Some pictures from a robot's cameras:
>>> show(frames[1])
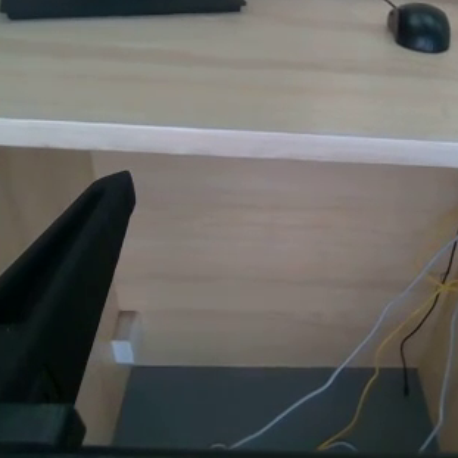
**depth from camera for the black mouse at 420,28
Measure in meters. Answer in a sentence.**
From the lens, the black mouse at 420,28 is about 0.44 m away.

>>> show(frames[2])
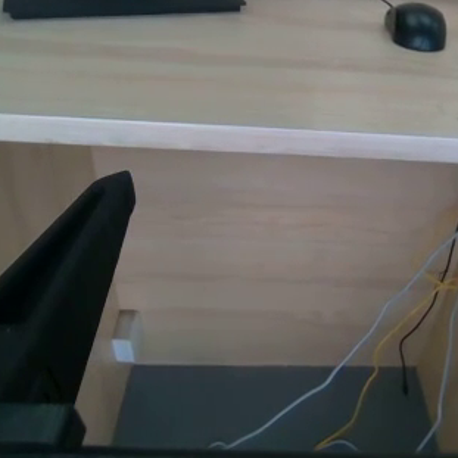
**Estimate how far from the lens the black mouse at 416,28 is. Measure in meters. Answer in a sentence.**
The image puts the black mouse at 416,28 at a depth of 0.45 m.

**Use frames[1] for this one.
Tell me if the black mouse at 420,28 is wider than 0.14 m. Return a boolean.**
false

